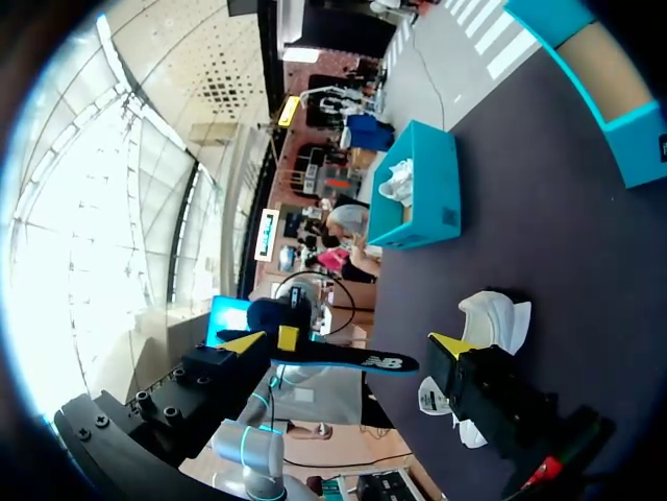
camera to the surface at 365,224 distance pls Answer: 197.0 centimeters
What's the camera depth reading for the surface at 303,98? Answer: 447.5 centimeters
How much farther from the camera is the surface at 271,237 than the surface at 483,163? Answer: 636.8 centimeters
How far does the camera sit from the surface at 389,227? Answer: 82.3 centimeters
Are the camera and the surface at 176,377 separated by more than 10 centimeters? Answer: no
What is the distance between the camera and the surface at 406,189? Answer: 65.7 centimeters
